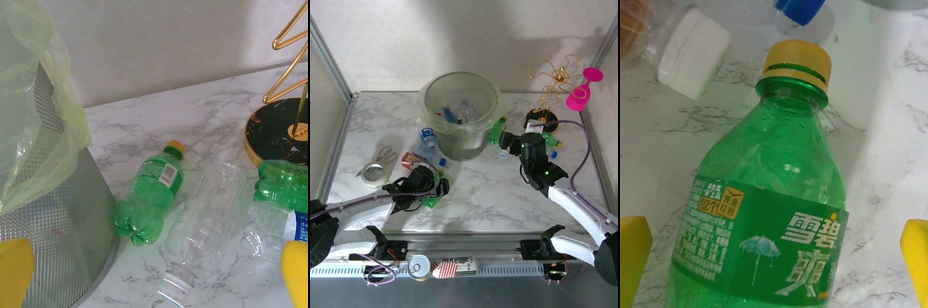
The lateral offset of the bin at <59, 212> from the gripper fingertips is 85 mm left.
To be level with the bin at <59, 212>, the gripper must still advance 107 mm.
